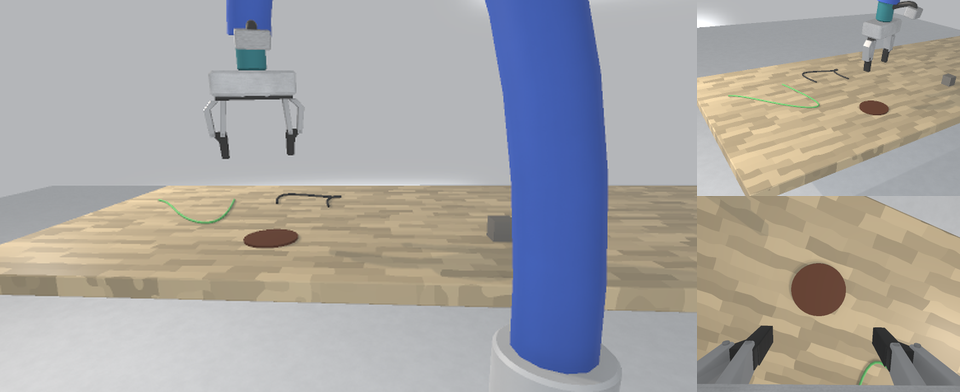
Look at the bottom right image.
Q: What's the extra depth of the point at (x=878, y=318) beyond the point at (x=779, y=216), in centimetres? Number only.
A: 4.6
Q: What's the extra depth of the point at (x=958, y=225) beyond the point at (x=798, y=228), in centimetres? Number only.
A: 71.0
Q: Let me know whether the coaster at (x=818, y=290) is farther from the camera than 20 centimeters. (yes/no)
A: Yes.
